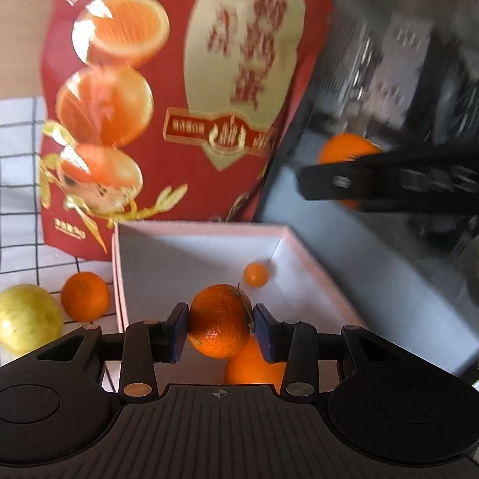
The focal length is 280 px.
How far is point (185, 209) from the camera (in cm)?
26.9
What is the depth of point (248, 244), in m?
0.310
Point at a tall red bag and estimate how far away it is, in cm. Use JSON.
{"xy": [159, 111], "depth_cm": 20.7}
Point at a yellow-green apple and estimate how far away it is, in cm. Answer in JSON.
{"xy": [24, 317], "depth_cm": 15.1}
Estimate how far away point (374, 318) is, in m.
0.242
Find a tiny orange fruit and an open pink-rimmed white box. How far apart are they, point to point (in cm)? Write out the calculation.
Tiny orange fruit: at (255, 274), depth: about 30.9 cm
Open pink-rimmed white box: at (181, 253), depth: about 28.2 cm
Offset across the image: about 8.4 cm
Depth offset = 30.9 - 28.2 = 2.7 cm
Distance = sqrt(offset across the image^2 + depth offset^2) = sqrt(8.4^2 + 2.7^2) = 8.8 cm
